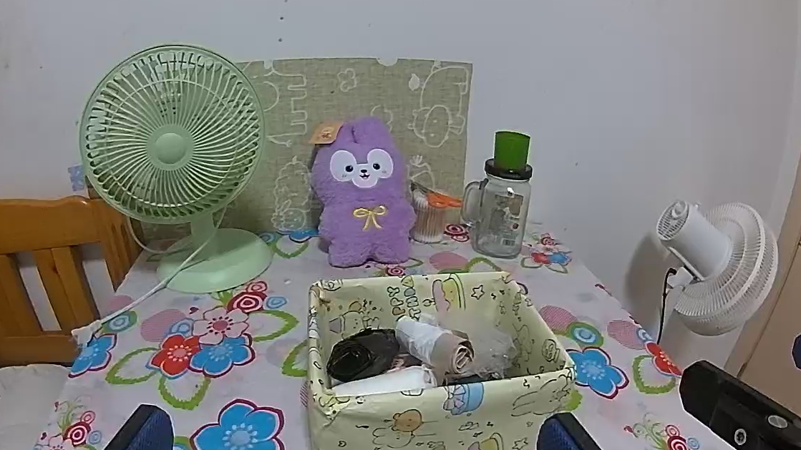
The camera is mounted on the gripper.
To reach the horizontal middle of the picture, the green desk fan at (176, 156) must slide right.
In this shot, the vertical image direction of the black roll at (363, 354) with respect to the pale yellow cartoon-print box at (412, 428) is up.
Since the white floor fan at (716, 263) won't move, the purple plush bunny at (363, 195) must go to the right in the image to meet it.
The horizontal direction the white floor fan at (716, 263) must move in the image to reach the pale yellow cartoon-print box at (412, 428) is left.
The photo shows the green desk fan at (176, 156), relative to the green cup at (512, 151), on the left.
The answer for where the white floor fan at (716, 263) is vertically in the image relative to the green cup at (512, 151) is down.
The black roll at (363, 354) lies, in relation to the green cup at (512, 151), on the left side of it in the image.
Along the camera's depth axis, the white floor fan at (716, 263) relative to the pale yellow cartoon-print box at (412, 428) is farther.
